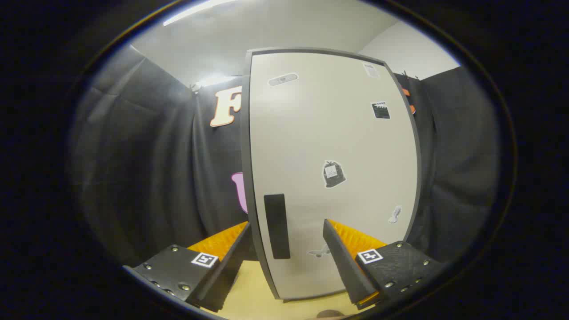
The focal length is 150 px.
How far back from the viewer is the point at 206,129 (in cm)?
76.1

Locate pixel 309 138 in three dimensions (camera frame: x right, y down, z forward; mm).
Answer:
(36, -52, 237)

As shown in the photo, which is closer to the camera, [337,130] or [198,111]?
[337,130]

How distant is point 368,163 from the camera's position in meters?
0.235

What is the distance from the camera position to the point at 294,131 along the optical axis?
0.779 feet

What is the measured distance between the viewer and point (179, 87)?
2.172ft

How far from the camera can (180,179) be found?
0.653 meters

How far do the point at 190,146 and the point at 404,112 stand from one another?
101.0 cm

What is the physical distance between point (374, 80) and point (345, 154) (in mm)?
237

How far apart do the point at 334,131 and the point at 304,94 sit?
10.0 cm

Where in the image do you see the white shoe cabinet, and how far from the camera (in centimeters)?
(333, 169), 23.5 centimeters

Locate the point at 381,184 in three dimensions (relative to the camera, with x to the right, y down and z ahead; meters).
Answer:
(0.177, 0.040, 0.234)

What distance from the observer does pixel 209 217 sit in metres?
0.671

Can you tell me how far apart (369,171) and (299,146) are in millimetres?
138

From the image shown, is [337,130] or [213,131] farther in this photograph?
[213,131]

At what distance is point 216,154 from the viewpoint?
729 millimetres

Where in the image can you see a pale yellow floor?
(251,284)

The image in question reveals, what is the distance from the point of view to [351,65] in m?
0.244
